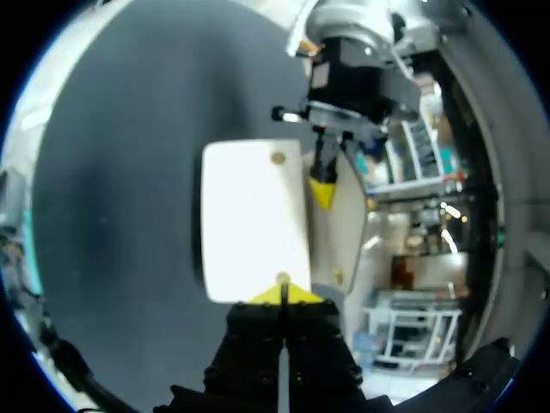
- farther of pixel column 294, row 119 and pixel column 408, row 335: pixel column 408, row 335
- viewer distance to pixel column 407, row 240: 3.29 m
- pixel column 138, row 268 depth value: 0.16 m
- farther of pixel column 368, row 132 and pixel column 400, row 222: pixel column 400, row 222
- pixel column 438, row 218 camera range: 2.65 m
